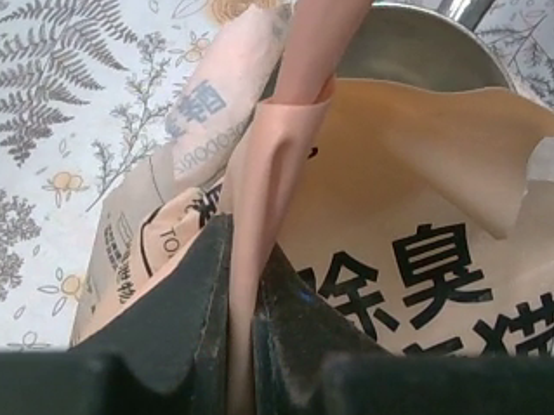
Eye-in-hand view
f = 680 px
- What depth would a depth sensor at the camera report for the spot at column 44, row 158 (cm)?
- 37.2 centimetres
- Which one is more in the foreground, the spot at column 282, row 153 or the spot at column 527, row 327?
- The spot at column 282, row 153
- For the log: distance between the spot at column 44, row 158 and the spot at column 443, row 329 (cm)?
- 27.0 centimetres
- Which of the spot at column 73, row 377 and the spot at column 70, row 207 is at the front, depth-wise?
- The spot at column 73, row 377
- i need the depth for the spot at column 72, row 214
I need it in cm.
- 35.6 centimetres
